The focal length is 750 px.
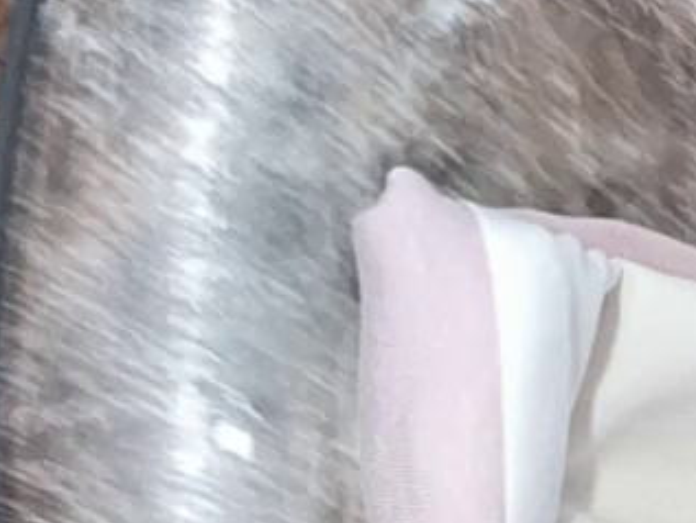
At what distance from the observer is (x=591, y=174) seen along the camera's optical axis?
4.48 inches

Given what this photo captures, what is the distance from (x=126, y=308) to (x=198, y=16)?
0.05m

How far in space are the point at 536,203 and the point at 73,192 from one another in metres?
0.08

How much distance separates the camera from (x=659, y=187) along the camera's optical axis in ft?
0.37

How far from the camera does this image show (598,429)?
9.4cm

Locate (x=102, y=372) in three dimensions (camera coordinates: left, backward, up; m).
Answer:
(0.040, -0.117, -0.018)

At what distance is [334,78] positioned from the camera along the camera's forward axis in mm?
120

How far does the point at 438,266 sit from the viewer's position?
0.260 feet

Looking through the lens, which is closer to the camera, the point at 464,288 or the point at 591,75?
the point at 464,288

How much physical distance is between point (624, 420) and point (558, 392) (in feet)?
0.06

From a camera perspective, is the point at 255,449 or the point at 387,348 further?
the point at 255,449

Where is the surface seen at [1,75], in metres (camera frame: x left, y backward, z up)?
(0.064, -0.126, 0.033)

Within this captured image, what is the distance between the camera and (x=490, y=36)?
0.12 meters

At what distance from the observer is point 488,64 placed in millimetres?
118

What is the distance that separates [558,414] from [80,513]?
0.260 feet

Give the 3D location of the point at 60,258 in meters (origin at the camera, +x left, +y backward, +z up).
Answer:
(0.048, -0.120, 0.000)

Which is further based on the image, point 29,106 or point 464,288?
point 29,106

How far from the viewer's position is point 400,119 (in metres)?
0.12

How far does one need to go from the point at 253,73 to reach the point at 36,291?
0.05 metres

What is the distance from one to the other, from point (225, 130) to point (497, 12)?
49 millimetres

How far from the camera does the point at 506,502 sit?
0.07 m
